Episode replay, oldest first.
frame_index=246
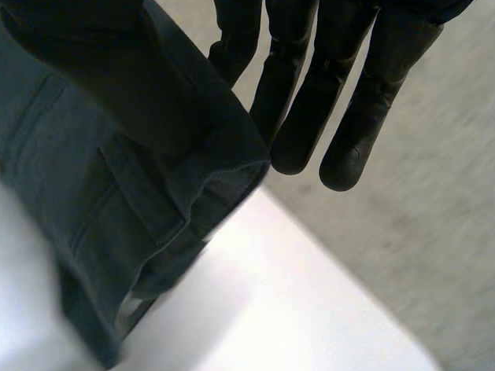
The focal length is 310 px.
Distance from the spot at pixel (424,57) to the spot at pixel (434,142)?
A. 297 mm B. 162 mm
B. 162 mm

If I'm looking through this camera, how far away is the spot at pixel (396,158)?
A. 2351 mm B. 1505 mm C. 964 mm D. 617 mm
D. 617 mm

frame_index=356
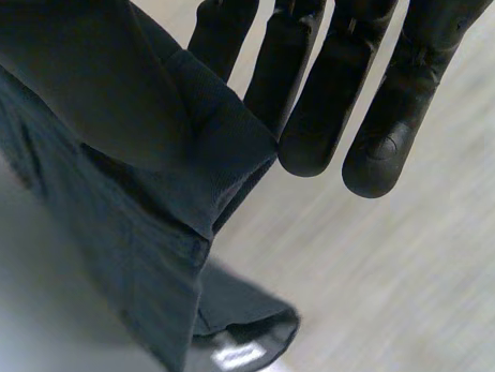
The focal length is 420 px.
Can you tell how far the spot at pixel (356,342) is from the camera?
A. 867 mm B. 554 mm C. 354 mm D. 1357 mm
B. 554 mm

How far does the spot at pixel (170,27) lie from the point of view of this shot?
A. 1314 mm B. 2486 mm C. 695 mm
C. 695 mm

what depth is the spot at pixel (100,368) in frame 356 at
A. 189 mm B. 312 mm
B. 312 mm

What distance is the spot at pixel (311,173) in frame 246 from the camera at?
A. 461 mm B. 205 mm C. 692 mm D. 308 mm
C. 692 mm

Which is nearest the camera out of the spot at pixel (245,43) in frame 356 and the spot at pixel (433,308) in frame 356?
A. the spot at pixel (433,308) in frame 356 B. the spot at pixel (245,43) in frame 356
A. the spot at pixel (433,308) in frame 356

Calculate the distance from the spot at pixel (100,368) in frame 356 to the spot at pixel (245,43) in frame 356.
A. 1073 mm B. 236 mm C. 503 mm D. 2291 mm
C. 503 mm

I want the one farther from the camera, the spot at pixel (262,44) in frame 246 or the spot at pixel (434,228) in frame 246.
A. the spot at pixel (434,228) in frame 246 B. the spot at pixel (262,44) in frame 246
B. the spot at pixel (262,44) in frame 246

